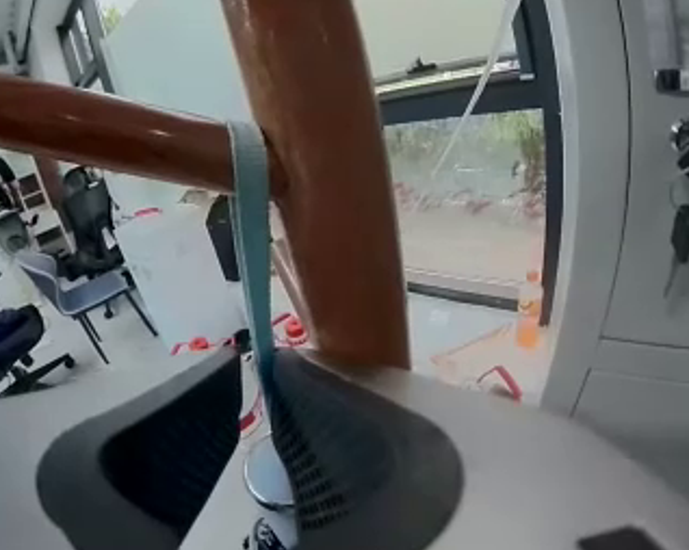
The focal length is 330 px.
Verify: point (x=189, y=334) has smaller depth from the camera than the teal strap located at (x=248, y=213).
No
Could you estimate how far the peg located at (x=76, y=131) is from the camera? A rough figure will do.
6 centimetres
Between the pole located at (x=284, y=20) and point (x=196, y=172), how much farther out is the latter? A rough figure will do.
2 centimetres
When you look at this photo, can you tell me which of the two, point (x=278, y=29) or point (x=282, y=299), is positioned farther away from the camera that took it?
Point (x=282, y=299)
